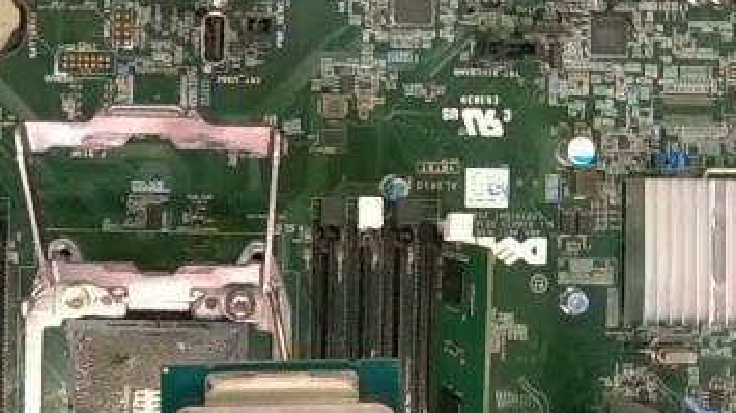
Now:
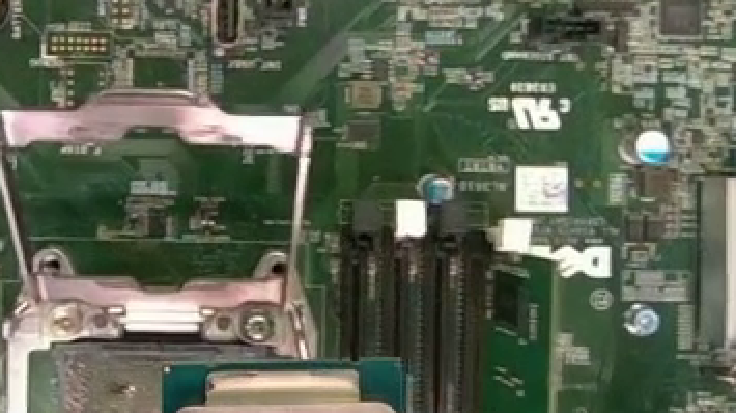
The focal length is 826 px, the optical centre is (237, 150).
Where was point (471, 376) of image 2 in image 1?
[425, 349]
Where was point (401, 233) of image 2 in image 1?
[363, 225]
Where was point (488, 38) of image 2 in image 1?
[440, 57]
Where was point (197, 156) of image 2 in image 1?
[189, 159]
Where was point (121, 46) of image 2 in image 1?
[123, 64]
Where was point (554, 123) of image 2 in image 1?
[498, 131]
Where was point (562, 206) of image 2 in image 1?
[505, 202]
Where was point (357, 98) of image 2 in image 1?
[327, 109]
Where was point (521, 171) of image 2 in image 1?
[469, 172]
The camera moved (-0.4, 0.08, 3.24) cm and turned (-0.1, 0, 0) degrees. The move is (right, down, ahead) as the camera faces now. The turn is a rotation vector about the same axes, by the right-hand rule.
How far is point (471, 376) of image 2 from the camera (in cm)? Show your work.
Match in image 1: (425, 349)
Lens distortion: small
With the camera's turn undone = (425, 349) rotated by (0.1, 0, 0) degrees = (425, 347)
Parallax in x = 425 - 471 = -46 px
Pixels from centre = 425 - 237 = 188 px
Depth = (focal length * move right - pixels from centre * move ahead) / parallax = (826 * (-0.4) - 188 * 3.24) / (-46) = (-330.4 - 609.12) / (-46) = -939.52 / (-46) = 20.4 cm
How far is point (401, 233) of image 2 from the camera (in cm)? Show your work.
Match in image 1: (363, 225)
Lens distortion: small
With the camera's turn undone = (363, 225) rotated by (0.1, 0, 0) degrees = (363, 224)
Parallax in x = 363 - 401 = -38 px
Pixels from centre = 363 - 237 = 126 px
Depth = (focal length * move right - pixels from centre * move ahead) / parallax = (826 * (-0.4) - 126 * 3.24) / (-38) = (-330.4 - 408.24) / (-38) = -738.64 / (-38) = 19.4 cm
